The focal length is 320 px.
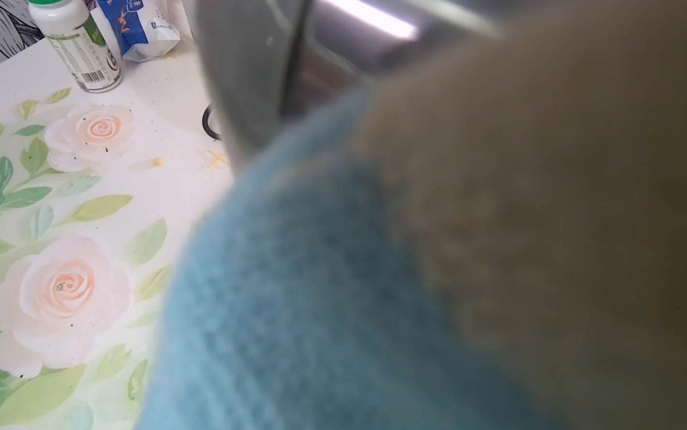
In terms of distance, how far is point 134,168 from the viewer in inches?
13.25

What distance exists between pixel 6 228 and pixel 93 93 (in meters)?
0.173

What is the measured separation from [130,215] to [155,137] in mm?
95

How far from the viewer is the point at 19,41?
43.3cm

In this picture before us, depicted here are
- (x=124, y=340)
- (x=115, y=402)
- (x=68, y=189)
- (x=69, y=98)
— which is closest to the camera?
(x=115, y=402)

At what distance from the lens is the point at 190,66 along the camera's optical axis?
415mm

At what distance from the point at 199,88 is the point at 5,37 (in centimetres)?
27.4

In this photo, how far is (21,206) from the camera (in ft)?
1.000

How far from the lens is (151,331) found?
0.844 feet

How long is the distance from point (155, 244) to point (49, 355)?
108mm

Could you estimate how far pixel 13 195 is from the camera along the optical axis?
12.18 inches

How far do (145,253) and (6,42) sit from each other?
380 millimetres

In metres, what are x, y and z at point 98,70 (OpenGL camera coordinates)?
(-0.281, 0.154, -0.369)

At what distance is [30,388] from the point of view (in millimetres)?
232

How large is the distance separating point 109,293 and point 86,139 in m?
0.180

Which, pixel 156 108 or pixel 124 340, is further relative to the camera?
pixel 156 108

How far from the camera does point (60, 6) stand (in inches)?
12.40

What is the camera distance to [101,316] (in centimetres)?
26.1

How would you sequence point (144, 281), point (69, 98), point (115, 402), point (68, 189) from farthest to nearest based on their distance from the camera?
1. point (69, 98)
2. point (68, 189)
3. point (144, 281)
4. point (115, 402)

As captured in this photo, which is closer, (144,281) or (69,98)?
(144,281)

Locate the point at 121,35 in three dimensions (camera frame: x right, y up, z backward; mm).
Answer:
(-271, 203, -396)

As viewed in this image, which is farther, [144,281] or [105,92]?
[105,92]

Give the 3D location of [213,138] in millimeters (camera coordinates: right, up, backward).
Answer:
(-146, 79, -362)
